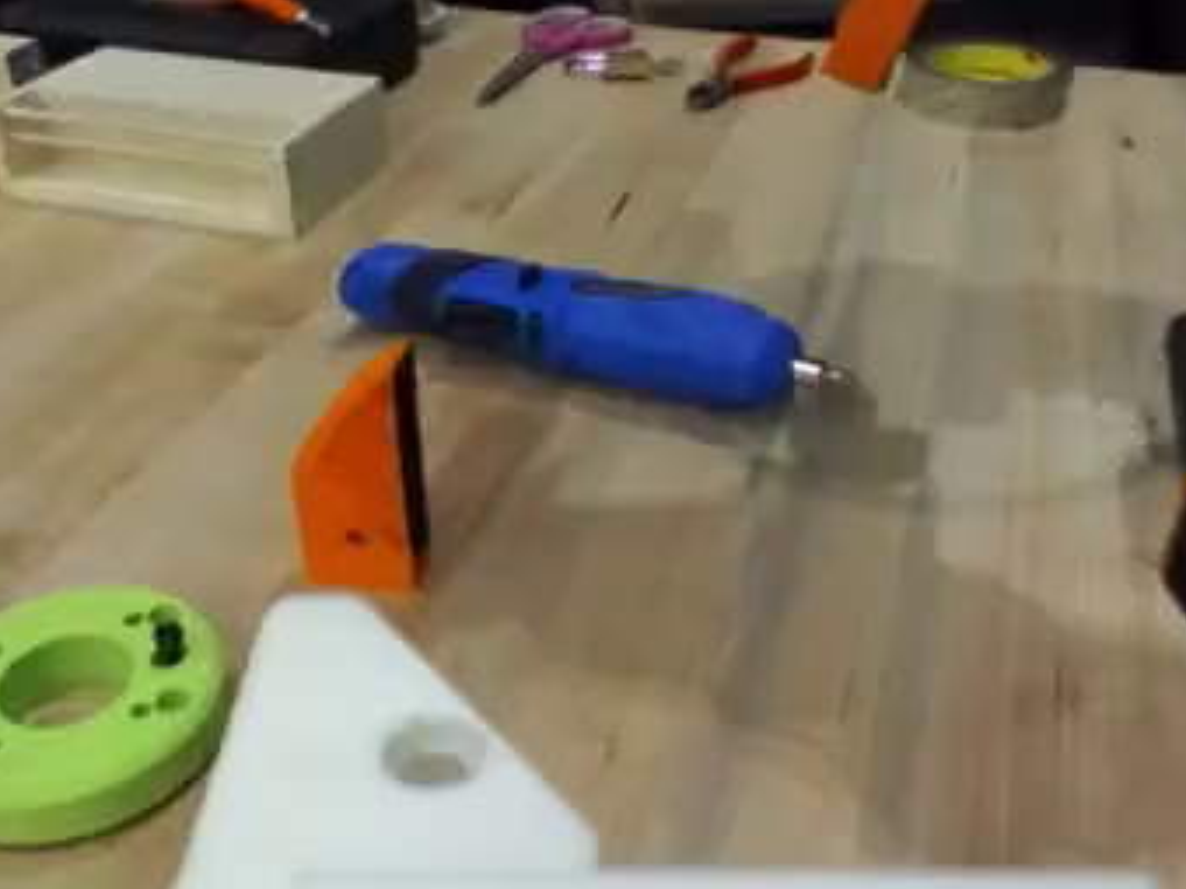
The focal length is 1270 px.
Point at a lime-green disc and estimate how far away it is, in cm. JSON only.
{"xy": [64, 701], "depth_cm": 38.2}
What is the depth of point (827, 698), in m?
0.387
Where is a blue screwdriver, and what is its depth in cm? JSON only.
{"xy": [648, 337], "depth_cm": 50.5}
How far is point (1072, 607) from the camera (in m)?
0.423
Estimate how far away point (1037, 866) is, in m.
0.337
